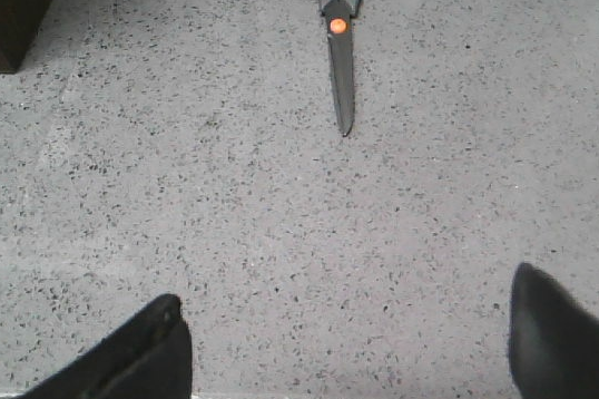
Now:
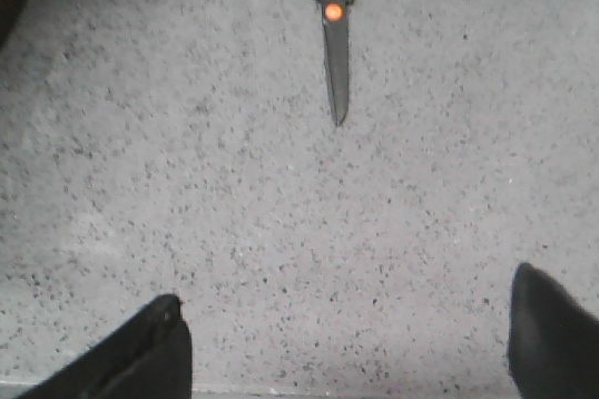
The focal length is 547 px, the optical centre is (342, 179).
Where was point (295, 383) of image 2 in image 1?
[309, 391]
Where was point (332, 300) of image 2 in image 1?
[343, 308]
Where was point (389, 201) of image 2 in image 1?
[397, 209]
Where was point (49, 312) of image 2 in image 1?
[67, 325]
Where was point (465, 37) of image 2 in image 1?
[468, 47]
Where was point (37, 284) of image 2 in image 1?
[55, 298]
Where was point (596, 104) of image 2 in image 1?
out of view
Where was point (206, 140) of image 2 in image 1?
[216, 154]
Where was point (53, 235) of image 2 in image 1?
[70, 250]
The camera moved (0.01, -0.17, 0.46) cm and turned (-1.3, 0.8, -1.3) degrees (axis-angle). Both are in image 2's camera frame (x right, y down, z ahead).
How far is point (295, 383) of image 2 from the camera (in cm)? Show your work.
Same point in image 1: (309, 391)
Lens distortion: small
Without the rotation = (309, 391) rotated by (1.3, -0.8, 1.3) degrees = (297, 376)
Shift in y = 376 - 383 = -7 px, too small to triangulate
Depth by eye ≈ 23.2 cm
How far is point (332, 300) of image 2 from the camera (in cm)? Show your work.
Same point in image 1: (343, 308)
Lens distortion: small
Without the rotation = (343, 308) rotated by (1.3, -0.8, 1.3) degrees = (333, 295)
Shift in y = 295 - 300 = -5 px, too small to triangulate
Depth by eye ≈ 25.1 cm
